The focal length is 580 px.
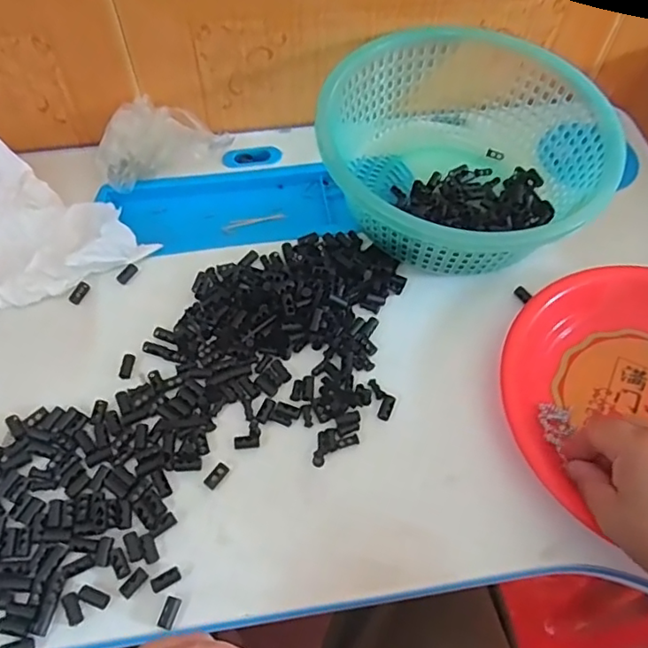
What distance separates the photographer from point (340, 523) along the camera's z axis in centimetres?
39.2

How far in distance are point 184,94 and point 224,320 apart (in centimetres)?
24.6

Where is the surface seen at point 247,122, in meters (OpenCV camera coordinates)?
(-0.079, -0.208, 0.599)

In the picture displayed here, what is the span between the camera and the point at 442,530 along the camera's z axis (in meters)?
0.39

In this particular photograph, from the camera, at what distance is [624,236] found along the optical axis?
0.61 metres

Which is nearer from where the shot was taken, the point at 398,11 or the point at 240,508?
the point at 240,508

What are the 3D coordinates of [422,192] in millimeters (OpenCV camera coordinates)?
(91, -122, 538)

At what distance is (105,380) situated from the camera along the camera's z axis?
0.44m

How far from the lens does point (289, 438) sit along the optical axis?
0.42m

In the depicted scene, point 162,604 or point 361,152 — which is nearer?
point 162,604

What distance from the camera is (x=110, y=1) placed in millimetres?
478

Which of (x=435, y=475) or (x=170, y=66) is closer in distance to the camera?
(x=435, y=475)

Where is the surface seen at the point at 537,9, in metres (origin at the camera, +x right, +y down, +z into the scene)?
(0.202, -0.297, 0.549)

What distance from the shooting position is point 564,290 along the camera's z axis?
0.47 metres

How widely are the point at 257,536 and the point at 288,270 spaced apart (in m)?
0.21

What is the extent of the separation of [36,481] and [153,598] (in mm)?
117

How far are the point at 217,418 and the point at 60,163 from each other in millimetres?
326

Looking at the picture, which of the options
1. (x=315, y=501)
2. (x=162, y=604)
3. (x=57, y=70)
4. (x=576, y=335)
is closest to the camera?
(x=162, y=604)

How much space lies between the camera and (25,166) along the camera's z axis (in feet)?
1.77

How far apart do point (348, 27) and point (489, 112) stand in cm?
16.8

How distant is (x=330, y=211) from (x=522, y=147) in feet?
0.66

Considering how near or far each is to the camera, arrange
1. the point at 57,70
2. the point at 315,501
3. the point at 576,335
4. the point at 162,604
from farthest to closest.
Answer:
1. the point at 57,70
2. the point at 576,335
3. the point at 315,501
4. the point at 162,604

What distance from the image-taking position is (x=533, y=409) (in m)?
0.43
